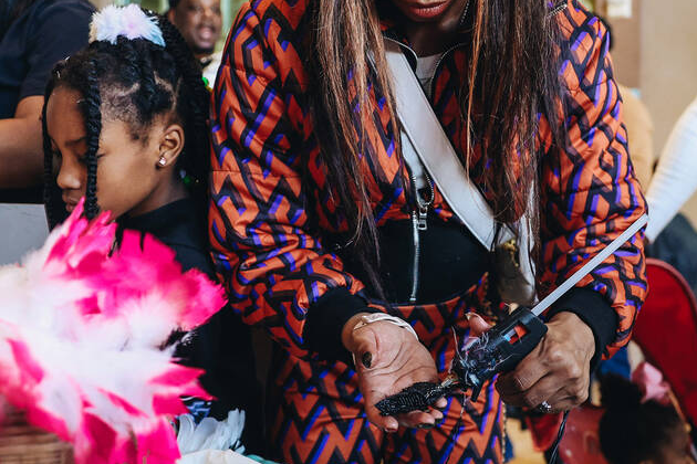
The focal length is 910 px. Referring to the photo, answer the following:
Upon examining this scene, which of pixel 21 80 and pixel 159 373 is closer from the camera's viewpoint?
pixel 159 373

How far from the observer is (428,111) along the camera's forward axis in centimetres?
116

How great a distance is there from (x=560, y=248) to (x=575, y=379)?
0.24 m

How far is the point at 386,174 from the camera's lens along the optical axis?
1162 millimetres

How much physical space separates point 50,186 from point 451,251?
2.00 ft

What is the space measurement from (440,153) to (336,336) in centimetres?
28

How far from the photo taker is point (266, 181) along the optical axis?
3.86 feet

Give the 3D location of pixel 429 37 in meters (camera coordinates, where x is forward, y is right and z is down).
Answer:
(1.17, 0.11, -0.25)

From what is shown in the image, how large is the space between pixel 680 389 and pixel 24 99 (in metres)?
1.43

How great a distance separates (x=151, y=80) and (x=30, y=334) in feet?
2.74

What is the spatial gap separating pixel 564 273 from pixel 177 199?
0.62 meters

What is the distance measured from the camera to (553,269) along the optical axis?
1184 mm

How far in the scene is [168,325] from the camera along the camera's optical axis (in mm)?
687

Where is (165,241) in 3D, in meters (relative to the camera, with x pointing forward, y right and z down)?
(1.38, -0.27, 0.01)

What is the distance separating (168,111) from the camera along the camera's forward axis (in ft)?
4.64

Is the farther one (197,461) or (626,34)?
(626,34)

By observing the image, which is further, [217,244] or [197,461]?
[217,244]

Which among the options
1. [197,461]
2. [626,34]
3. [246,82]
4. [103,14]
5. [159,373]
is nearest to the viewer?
[159,373]

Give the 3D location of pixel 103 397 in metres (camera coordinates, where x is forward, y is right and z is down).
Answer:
(0.62, -0.16, 0.11)

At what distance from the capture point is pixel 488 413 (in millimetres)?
1315

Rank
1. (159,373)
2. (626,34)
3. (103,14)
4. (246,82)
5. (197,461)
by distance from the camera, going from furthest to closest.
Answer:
(626,34)
(103,14)
(246,82)
(197,461)
(159,373)

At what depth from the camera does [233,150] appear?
118 centimetres

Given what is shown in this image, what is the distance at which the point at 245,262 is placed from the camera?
1.15 meters
